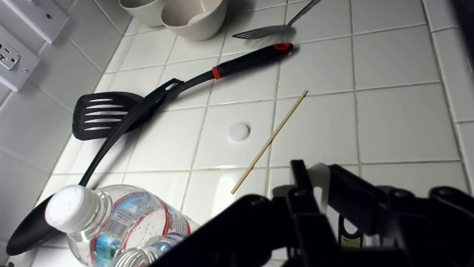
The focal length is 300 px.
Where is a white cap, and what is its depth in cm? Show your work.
Location: (239, 132)
Opposite edges: (228, 132), (249, 132)
Span in pixels = 249 - 228 = 21 px
Real span ≈ 3.1 cm
Distance = focal length * real span / span in pixels = 300 * 3.1 / 21 = 44.3 cm
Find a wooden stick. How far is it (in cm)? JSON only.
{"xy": [270, 141], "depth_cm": 40.6}
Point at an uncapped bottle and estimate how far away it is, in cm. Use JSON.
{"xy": [132, 265], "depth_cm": 15.4}
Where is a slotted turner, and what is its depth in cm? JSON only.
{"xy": [106, 115], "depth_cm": 48.8}
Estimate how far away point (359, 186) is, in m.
0.132
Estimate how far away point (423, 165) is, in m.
0.330
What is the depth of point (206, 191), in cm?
39.5
